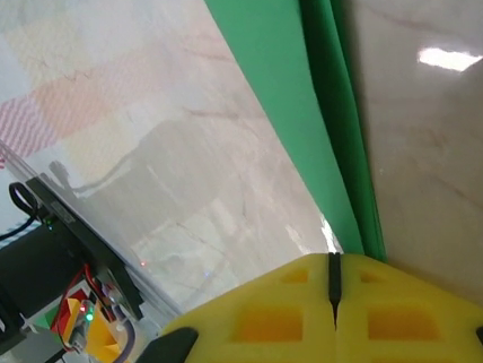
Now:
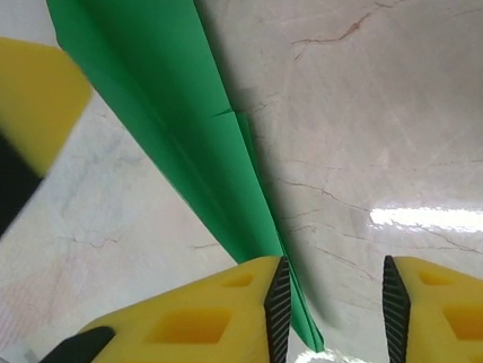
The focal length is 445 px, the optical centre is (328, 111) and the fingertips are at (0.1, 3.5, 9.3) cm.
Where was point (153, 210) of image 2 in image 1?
[126, 44]
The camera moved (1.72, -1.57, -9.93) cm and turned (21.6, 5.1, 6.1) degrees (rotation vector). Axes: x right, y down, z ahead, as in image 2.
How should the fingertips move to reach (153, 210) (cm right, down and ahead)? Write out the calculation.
Match in image 1: (126, 44)
Lens distortion: small
Without the rotation = (126, 44) rotated by (-21.6, -5.1, -6.1) degrees = (73, 241)
Disparity in x = 73 − 153 = -80 px
Pixels from centre = 73 − 328 = -255 px
Depth = (focal length × move right − pixels from centre × move ahead) / disparity = (445 × 1.72 − (-255) × (-9.93)) / (-80) = (765.4 − 2532.15) / (-80) = -1766.75 / (-80) = 22.1 cm
Right of the camera = (x − centre x) × depth / focal length = (153 − 328) × 22.1 / 445 = -8.7 cm
Down from the camera = (y − centre y) × depth / focal length = (210 − 111) × 22.1 / 445 = 4.9 cm
Offset = (right, down, depth) − fingertips = (-8.7, 4.9, 22.1) − (0.1, 3.5, 9.3) = (-8.8, 1.4, 12.8) cm
Would the fingertips close on that exact spot? no
